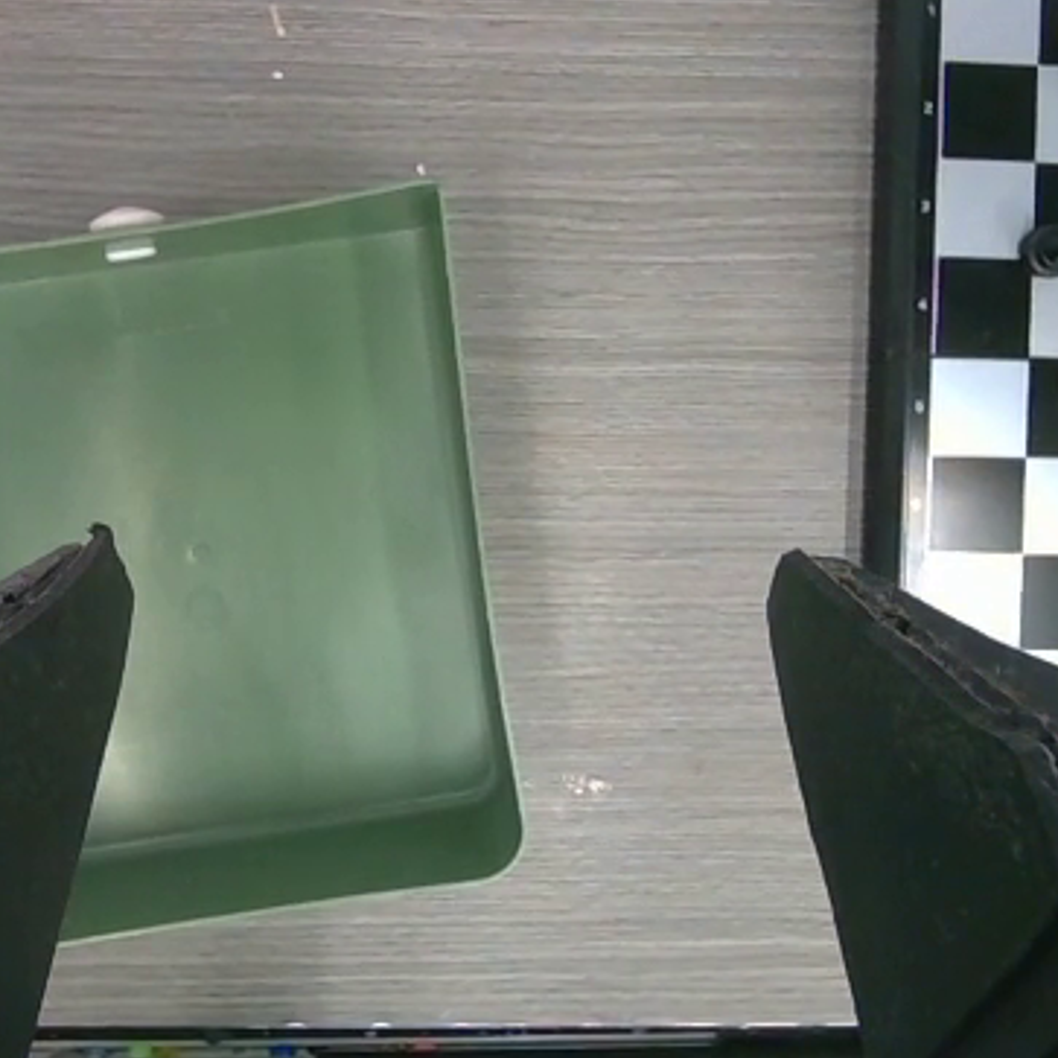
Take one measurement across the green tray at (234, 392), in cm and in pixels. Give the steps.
Actual size ≈ 20.2 cm
Edge pixels: (108, 234), (201, 915)
Size in pixels = √((201 − 108)² + (915 − 234)²) = 687 px
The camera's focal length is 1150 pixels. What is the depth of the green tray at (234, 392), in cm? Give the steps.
Distance from the camera = focal length × actual size ÷ size in pixels = 1150 × 20.2 ÷ 687 = 33.8 cm
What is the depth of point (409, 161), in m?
0.376
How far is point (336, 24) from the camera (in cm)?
37.3
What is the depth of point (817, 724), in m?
0.129
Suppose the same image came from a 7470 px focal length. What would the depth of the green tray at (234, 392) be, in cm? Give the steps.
Distance from the camera = focal length × actual size ÷ size in pixels = 7470 × 20.2 ÷ 687 = 219.6 cm
